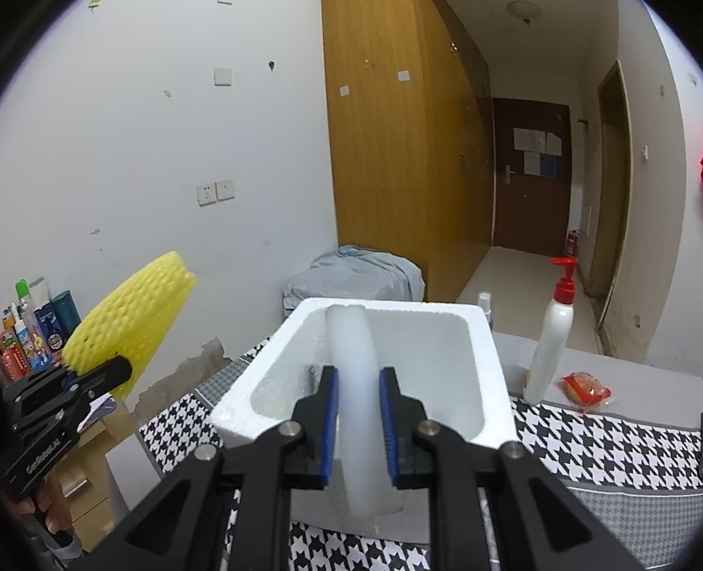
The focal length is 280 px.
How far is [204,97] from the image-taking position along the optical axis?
2.762ft

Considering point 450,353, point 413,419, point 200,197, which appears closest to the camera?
point 413,419

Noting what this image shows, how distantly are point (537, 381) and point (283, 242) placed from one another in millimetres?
1287

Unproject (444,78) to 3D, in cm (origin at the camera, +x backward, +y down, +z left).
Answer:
(-128.8, -127.2, -54.6)

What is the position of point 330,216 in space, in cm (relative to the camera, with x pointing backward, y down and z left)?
(-165.1, -41.4, 12.5)

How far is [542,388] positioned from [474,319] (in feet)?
0.604

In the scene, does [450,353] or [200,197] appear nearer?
[450,353]

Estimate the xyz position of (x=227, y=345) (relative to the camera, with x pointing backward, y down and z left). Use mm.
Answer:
(-1202, 273, 584)

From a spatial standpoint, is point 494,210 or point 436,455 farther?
point 494,210

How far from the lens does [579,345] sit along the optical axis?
56.53 inches

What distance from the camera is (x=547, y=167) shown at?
8.728 feet

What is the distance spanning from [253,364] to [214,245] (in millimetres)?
1038

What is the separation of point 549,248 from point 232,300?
3.689 m

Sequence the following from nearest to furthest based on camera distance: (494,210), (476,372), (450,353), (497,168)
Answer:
(476,372)
(450,353)
(497,168)
(494,210)

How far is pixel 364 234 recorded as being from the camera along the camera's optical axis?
1621mm

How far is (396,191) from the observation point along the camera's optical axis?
55.07 inches

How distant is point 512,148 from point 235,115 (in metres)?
3.326

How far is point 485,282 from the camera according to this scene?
248.4 centimetres

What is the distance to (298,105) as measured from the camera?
4.091 ft

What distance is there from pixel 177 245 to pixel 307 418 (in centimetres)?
109.5

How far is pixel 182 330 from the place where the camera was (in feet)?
3.290

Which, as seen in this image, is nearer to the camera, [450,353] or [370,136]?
[450,353]

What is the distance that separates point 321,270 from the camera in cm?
150.0
